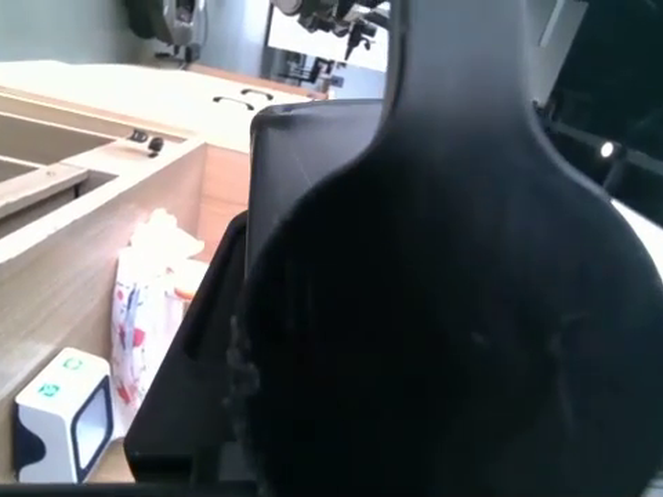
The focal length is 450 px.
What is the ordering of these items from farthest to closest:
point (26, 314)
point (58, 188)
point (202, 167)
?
point (202, 167) > point (58, 188) > point (26, 314)

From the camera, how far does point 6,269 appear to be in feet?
1.167

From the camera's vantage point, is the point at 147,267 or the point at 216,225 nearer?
the point at 147,267

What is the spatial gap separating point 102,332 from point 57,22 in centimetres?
139.2

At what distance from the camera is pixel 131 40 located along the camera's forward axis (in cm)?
206.9

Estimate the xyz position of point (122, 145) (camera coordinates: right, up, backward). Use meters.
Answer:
(-0.398, 0.197, -0.827)

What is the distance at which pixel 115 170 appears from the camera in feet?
2.263

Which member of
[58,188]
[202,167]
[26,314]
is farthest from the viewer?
[202,167]

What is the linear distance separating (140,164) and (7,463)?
1.552 feet

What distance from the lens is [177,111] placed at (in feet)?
3.833

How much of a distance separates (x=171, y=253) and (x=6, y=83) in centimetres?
83.3

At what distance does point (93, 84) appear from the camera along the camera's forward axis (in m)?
1.300

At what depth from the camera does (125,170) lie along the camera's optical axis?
0.697 metres

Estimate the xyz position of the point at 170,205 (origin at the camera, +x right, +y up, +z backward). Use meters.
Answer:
(-0.292, 0.080, -0.800)

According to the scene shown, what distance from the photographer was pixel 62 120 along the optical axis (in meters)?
0.953

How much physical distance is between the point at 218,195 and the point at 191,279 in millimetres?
403

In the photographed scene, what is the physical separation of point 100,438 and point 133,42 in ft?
6.956

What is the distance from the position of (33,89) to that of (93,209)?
0.804 meters

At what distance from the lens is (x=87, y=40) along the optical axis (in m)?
1.694

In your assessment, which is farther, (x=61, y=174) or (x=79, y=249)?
(x=61, y=174)

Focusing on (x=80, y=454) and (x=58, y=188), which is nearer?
(x=80, y=454)

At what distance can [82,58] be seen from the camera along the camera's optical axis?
1.679 metres

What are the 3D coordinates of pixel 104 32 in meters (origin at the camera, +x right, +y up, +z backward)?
(-0.948, 0.907, -1.800)
